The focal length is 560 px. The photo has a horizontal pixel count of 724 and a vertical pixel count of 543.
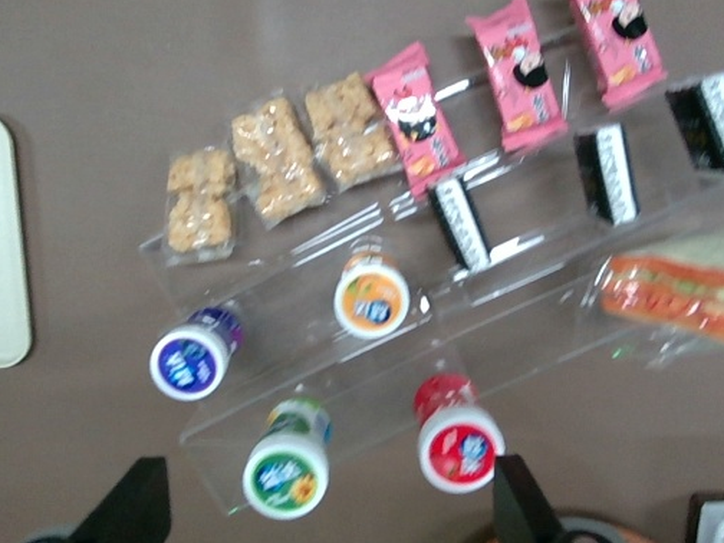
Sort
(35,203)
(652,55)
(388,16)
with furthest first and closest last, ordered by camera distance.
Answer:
(35,203)
(388,16)
(652,55)

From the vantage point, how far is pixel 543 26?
1.744ft

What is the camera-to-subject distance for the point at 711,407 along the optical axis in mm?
596

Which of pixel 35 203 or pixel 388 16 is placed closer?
pixel 388 16

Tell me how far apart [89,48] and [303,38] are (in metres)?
0.21

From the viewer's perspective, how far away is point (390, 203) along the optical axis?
1.837 feet

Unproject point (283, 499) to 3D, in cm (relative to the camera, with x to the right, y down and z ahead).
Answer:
(-5.2, 15.2, 36.8)

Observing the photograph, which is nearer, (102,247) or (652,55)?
(652,55)

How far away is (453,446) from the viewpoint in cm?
36.2

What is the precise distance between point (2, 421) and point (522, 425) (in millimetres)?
573

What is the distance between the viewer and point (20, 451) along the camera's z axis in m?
0.62

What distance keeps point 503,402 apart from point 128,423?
1.349 feet

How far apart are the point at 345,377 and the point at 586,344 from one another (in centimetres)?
26.0

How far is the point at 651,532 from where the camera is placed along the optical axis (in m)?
0.62

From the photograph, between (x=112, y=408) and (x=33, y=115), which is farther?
(x=112, y=408)

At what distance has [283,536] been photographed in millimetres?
631

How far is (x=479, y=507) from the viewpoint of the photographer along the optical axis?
2.036ft

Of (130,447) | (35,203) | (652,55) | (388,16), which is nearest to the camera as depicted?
(652,55)

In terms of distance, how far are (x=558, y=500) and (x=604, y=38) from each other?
48.4 centimetres

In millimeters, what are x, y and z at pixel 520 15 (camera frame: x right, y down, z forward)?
(138, -223, 476)

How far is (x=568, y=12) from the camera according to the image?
0.53 metres

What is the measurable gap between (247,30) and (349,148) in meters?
0.16

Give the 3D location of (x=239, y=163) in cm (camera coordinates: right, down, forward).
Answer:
(-12.0, -10.6, 54.2)
